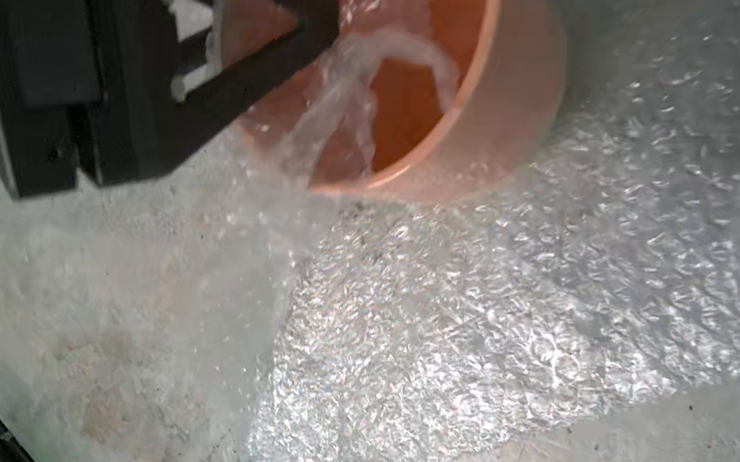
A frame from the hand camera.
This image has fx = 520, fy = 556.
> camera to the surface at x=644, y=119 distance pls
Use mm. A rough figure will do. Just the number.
195
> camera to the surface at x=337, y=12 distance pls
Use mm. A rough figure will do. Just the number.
169
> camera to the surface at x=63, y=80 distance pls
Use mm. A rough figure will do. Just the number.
115
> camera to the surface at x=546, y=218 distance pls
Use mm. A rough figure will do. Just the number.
211
